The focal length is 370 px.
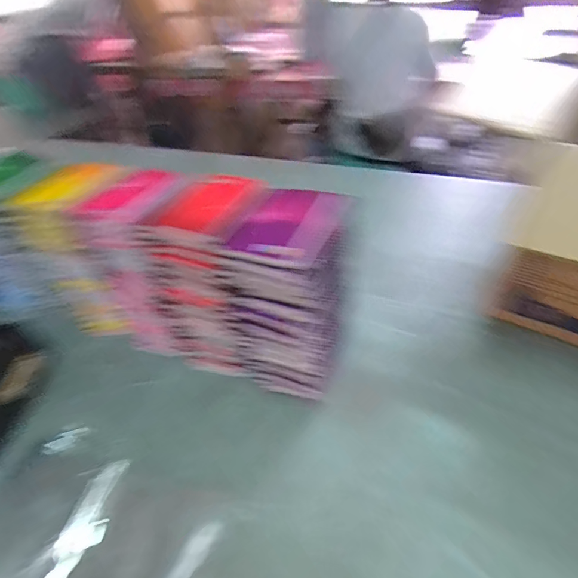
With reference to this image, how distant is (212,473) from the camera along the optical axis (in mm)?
491

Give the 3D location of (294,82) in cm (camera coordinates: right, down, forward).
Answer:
(3.4, -124.9, 223.3)

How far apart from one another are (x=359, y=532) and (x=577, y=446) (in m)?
0.306

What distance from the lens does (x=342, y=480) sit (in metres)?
0.452

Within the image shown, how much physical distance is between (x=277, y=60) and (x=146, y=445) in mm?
2297

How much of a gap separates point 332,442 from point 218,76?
2.498 m

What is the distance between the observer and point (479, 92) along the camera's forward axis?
5.428 feet

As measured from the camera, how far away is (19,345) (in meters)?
0.607

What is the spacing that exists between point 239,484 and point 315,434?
0.116 m

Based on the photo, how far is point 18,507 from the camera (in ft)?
1.595

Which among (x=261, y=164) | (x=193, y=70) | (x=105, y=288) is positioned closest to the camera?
(x=105, y=288)

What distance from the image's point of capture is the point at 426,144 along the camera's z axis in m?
1.841

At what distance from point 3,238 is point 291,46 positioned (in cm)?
214.2

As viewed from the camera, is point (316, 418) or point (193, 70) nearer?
point (316, 418)

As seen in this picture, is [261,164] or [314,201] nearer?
[314,201]

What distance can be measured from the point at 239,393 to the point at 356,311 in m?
0.225

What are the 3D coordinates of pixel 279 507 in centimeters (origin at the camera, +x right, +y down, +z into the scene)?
(-1.2, 26.2, 44.3)

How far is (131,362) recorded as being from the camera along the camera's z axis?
64.9 cm

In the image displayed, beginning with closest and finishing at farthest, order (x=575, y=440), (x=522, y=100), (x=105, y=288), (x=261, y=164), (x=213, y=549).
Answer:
1. (x=213, y=549)
2. (x=575, y=440)
3. (x=105, y=288)
4. (x=261, y=164)
5. (x=522, y=100)

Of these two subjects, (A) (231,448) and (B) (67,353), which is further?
(B) (67,353)

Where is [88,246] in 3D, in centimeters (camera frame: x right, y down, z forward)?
(-29.6, -6.2, 54.5)

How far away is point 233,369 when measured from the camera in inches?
23.19

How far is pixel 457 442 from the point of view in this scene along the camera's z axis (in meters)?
0.490
